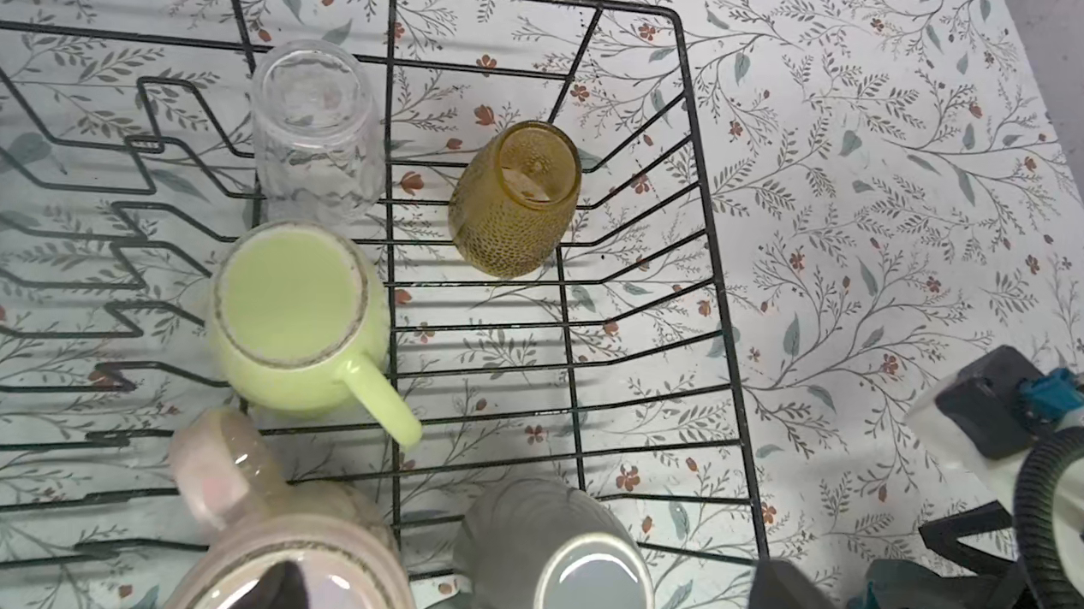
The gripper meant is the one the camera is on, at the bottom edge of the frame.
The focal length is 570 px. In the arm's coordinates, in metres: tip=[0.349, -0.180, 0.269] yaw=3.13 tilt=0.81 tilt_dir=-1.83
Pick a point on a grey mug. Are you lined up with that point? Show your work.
Grey mug: at (554, 608)
Where the gripper would land if lowered straight down: (413, 505)
Gap right in the image ~ 0.047 m
Gap up in the image ~ -0.030 m
Image right, in the arm's axes = (cos(yaw), sin(yaw)) = (cos(3.13), sin(3.13)) = (-1.000, 0.012)
Image up, in the arm's axes = (-sin(yaw), cos(yaw)) = (-0.012, -1.000)
Move = gap right * image right + gap up * image up = 0.047 * (-1.000, 0.012) + (-0.030) * (-0.012, -1.000) = (-0.047, 0.031) m
New position = tip + move = (0.349, -0.180) + (-0.047, 0.031) = (0.302, -0.149) m
Distance to move = sqrt((-0.047)**2 + 0.031**2) = 0.056 m
Lined up (within 0.02 m)? 0.056 >= 0.02, so no
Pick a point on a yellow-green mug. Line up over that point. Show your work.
Yellow-green mug: at (297, 295)
Where the gripper would land if lowered straight down: (413, 505)
Gap right in the image ~ -0.059 m
Gap up in the image ~ 0.080 m
Image right, in the arm's axes = (cos(yaw), sin(yaw)) = (cos(3.13), sin(3.13)) = (-1.000, 0.012)
Image up, in the arm's axes = (-sin(yaw), cos(yaw)) = (-0.012, -1.000)
Move = gap right * image right + gap up * image up = -0.059 * (-1.000, 0.012) + 0.080 * (-0.012, -1.000) = (0.058, -0.081) m
New position = tip + move = (0.349, -0.180) + (0.058, -0.081) = (0.407, -0.261) m
Distance to move = sqrt(0.058**2 + (-0.081)**2) = 0.100 m
Lined up before moving (within 0.02 m)? 0.100 >= 0.02, so no
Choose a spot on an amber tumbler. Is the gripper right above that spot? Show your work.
Amber tumbler: at (514, 198)
Where the gripper would land if lowered straight down: (413, 505)
Gap right in the image ~ 0.033 m
Gap up in the image ~ 0.141 m
Image right, in the arm's axes = (cos(yaw), sin(yaw)) = (cos(3.13), sin(3.13)) = (-1.000, 0.012)
Image up, in the arm's axes = (-sin(yaw), cos(yaw)) = (-0.012, -1.000)
Move = gap right * image right + gap up * image up = 0.033 * (-1.000, 0.012) + 0.141 * (-0.012, -1.000) = (-0.035, -0.141) m
New position = tip + move = (0.349, -0.180) + (-0.035, -0.141) = (0.314, -0.321) m
Distance to move = sqrt((-0.035)**2 + (-0.141)**2) = 0.145 m
Lined up (within 0.02 m)? 0.145 >= 0.02, so no
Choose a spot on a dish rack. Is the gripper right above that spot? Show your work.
Dish rack: at (12, 195)
Where the gripper would land if lowered straight down: (413, 505)
Gap right in the image ~ -0.232 m
Gap up in the image ~ 0.157 m
Image right, in the arm's axes = (cos(yaw), sin(yaw)) = (cos(3.13), sin(3.13)) = (-1.000, 0.012)
Image up, in the arm's axes = (-sin(yaw), cos(yaw)) = (-0.012, -1.000)
Move = gap right * image right + gap up * image up = -0.232 * (-1.000, 0.012) + 0.157 * (-0.012, -1.000) = (0.230, -0.160) m
New position = tip + move = (0.349, -0.180) + (0.230, -0.160) = (0.579, -0.340) m
Distance to move = sqrt(0.230**2 + (-0.160)**2) = 0.280 m
Lined up (within 0.02 m)? 0.280 >= 0.02, so no
